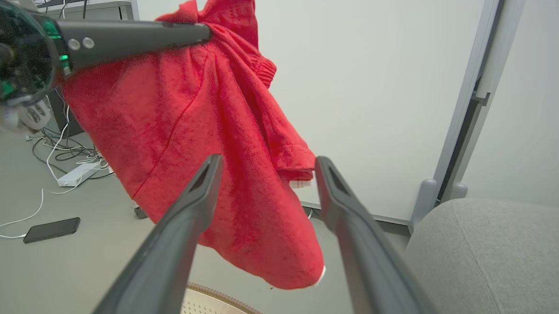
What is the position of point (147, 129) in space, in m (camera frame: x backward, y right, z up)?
(-0.138, -0.081, 0.017)

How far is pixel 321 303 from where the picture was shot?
1.958 feet

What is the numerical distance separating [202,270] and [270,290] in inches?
8.14

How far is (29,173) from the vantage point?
1110 mm

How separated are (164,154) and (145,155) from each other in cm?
1.2

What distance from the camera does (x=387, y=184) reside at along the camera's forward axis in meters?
0.737

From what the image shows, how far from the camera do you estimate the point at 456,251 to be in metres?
0.351

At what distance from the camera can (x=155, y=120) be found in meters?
0.138

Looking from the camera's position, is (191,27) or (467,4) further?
(467,4)

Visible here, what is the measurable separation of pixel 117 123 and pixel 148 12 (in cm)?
80.1

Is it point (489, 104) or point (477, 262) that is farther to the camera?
point (489, 104)

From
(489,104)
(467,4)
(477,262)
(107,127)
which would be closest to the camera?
(107,127)

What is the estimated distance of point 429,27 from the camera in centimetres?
54.1

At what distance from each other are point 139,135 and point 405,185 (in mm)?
759

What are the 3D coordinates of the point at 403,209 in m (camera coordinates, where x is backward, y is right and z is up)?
(-0.759, 0.398, -0.169)

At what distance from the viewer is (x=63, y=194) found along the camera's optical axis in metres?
0.963

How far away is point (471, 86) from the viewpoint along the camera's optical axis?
22.51 inches

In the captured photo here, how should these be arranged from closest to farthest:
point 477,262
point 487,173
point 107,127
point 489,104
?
point 107,127 < point 477,262 < point 489,104 < point 487,173

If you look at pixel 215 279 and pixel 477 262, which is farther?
pixel 215 279

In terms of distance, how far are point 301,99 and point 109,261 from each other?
0.764 metres

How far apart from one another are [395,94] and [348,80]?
12.8cm

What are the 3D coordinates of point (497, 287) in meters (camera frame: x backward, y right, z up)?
(-0.273, 0.261, -0.156)

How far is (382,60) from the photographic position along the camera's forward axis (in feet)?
1.959
